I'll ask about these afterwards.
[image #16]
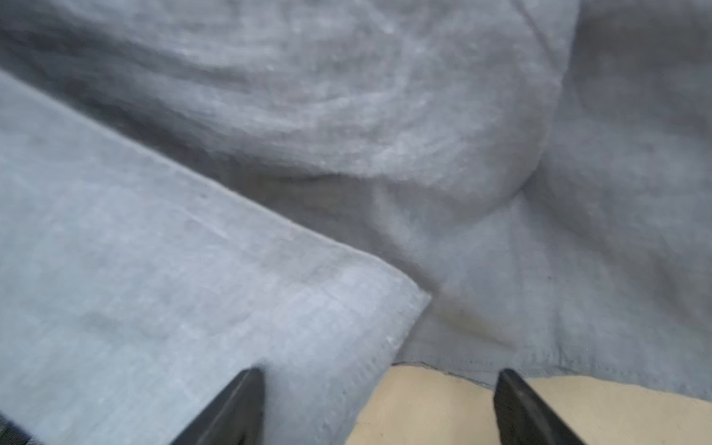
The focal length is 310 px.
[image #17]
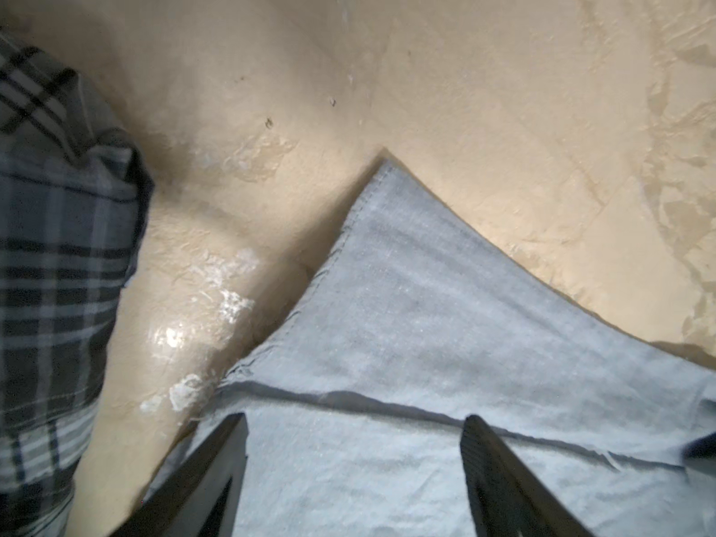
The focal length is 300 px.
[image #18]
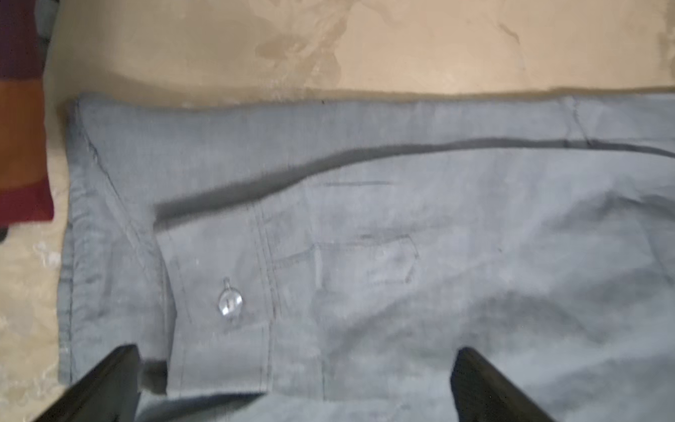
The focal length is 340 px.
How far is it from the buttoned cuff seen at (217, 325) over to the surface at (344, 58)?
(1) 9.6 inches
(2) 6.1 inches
(2)
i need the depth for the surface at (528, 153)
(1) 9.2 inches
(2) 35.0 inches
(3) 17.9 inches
(1)
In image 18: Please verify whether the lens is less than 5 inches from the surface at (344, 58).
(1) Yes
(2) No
(2)
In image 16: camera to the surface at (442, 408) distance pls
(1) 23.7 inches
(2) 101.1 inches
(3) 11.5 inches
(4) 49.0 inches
(3)
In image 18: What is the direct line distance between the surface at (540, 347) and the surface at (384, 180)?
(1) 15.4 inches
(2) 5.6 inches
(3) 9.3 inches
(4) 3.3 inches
(2)
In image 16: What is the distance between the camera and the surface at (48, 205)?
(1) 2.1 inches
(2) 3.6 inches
(2)
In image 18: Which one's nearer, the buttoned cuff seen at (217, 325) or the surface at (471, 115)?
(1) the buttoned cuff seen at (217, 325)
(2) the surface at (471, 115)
(1)
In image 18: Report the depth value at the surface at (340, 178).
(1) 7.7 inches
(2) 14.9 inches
(1)
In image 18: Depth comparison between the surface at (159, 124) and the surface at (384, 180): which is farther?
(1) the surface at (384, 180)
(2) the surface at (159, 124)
(1)
